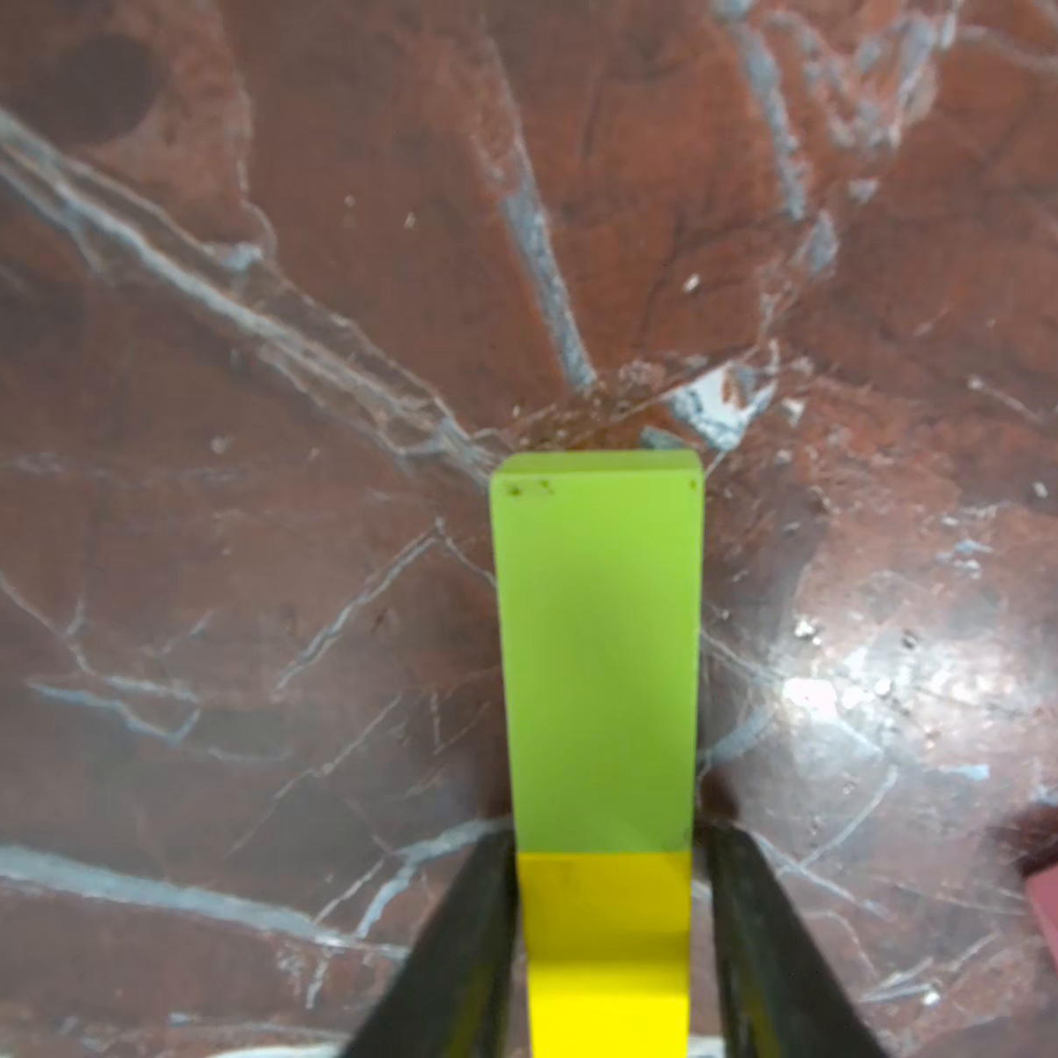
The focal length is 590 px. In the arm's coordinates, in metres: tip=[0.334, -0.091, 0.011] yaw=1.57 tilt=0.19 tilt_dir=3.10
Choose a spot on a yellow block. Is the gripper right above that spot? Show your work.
Yellow block: at (605, 944)
Where the gripper would land: (616, 863)
Error right in the image ≈ -0.002 m
Error up in the image ≈ -0.003 m
Image right, in the arm's axes = (cos(yaw), sin(yaw)) = (cos(1.57), sin(1.57)) = (0.001, 1.000)
Image up, in the arm's axes = (-sin(yaw), cos(yaw)) = (-1.000, 0.001)
Move = error right × image right + error up × image up = -0.002 × (0.001, 1.000) + (-0.003) × (-1.000, 0.001) = (0.003, -0.002) m
Goal = tip + move = (0.334, -0.091) + (0.003, -0.002) = (0.337, -0.093) m
Distance to move = √(0.003² + (-0.002)²) = 0.004 m
Lined up (within 0.02 m)? 0.004 < 0.02, so yes
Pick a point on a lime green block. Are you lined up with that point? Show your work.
Lime green block: at (598, 649)
Where the gripper would land: (616, 863)
Error right in the image ≈ -0.002 m
Error up in the image ≈ 0.042 m
Image right, in the arm's axes = (cos(yaw), sin(yaw)) = (cos(1.57), sin(1.57)) = (0.001, 1.000)
Image up, in the arm's axes = (-sin(yaw), cos(yaw)) = (-1.000, 0.001)
Move = error right × image right + error up × image up = -0.002 × (0.001, 1.000) + 0.042 × (-1.000, 0.001) = (-0.042, -0.002) m
Goal = tip + move = (0.334, -0.091) + (-0.042, -0.002) = (0.292, -0.093) m
Distance to move = √((-0.042)² + (-0.002)²) = 0.042 m
Lined up (within 0.02 m)? 0.042 ≥ 0.02, so no
